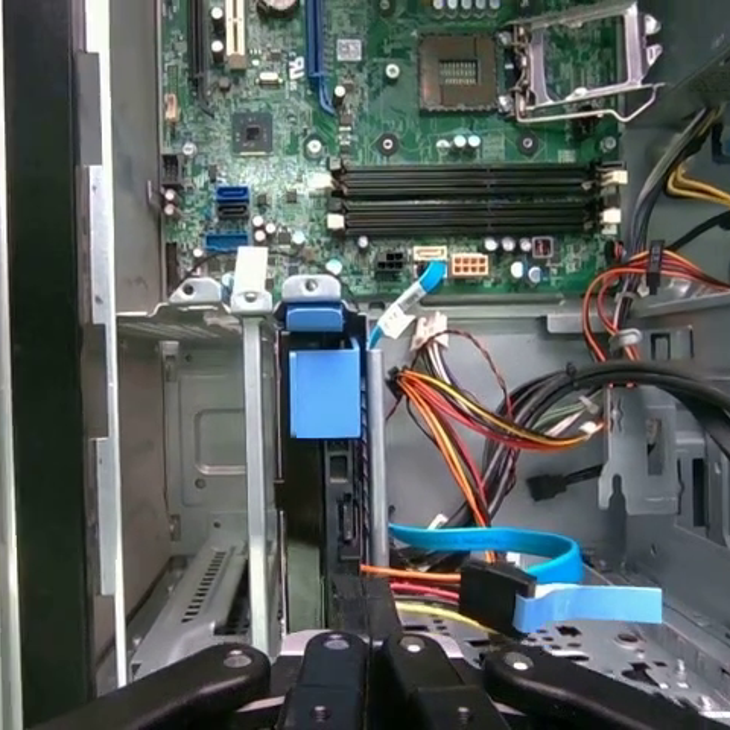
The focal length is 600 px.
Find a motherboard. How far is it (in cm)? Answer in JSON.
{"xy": [342, 136], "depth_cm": 31.6}
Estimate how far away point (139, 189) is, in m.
0.278
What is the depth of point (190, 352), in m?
0.330
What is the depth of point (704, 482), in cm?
32.4
